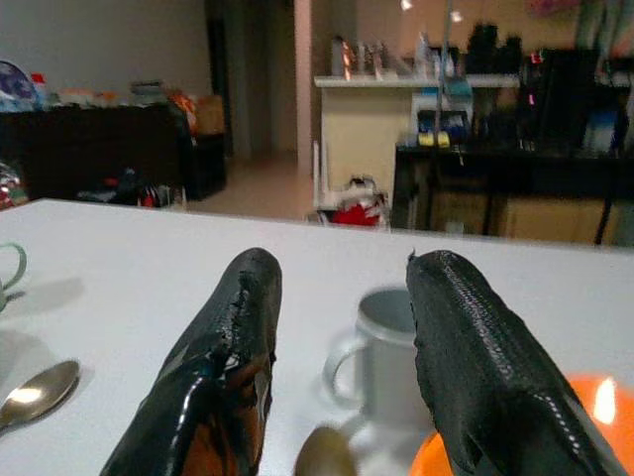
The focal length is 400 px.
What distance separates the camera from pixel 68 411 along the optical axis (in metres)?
0.351

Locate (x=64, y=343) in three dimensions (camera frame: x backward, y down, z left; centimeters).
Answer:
(-43.6, 11.9, 27.5)

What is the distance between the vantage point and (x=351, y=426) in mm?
325

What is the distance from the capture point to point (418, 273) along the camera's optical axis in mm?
90

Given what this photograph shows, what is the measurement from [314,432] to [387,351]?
0.269 ft

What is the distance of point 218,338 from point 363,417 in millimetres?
307

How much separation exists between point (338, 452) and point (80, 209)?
863 mm

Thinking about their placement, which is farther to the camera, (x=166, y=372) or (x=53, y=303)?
(x=53, y=303)

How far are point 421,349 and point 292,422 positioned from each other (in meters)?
0.278

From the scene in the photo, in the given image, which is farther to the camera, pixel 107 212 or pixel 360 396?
pixel 107 212

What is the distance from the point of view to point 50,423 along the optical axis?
1.112 ft

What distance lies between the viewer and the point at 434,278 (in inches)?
3.27

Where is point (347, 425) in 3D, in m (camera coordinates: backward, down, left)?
(-0.326, 0.156, -0.024)

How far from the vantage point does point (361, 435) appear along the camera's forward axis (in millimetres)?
319

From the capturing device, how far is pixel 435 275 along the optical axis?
0.272 ft

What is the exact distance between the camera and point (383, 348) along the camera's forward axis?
0.972 feet

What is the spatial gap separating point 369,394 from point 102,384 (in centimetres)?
25.1

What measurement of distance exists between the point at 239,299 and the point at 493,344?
43mm

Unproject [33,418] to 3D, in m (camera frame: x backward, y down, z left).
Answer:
(-0.344, 0.158, 0.243)

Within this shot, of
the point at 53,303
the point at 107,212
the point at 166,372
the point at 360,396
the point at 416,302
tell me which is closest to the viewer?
the point at 166,372

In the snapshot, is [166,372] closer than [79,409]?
Yes

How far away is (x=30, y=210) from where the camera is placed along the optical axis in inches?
35.78

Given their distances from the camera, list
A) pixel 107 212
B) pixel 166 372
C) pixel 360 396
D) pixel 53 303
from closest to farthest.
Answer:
pixel 166 372, pixel 360 396, pixel 53 303, pixel 107 212
